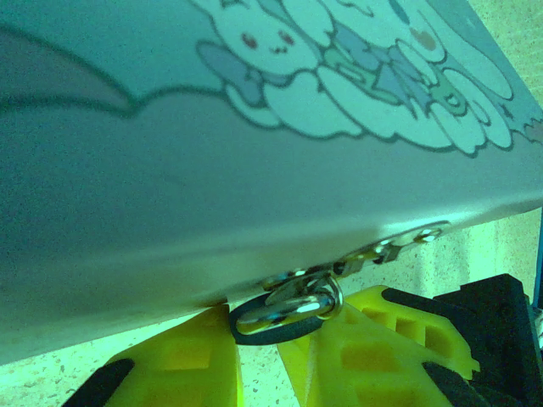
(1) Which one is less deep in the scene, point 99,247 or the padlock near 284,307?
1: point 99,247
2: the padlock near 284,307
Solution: 1
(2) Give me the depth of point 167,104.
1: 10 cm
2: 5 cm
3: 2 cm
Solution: 2
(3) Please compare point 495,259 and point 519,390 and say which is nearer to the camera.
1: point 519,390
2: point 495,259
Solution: 1
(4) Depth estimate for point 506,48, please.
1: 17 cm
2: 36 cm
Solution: 2
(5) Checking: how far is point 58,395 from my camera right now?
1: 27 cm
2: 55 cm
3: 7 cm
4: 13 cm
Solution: 4
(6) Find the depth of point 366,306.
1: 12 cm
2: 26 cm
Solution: 1
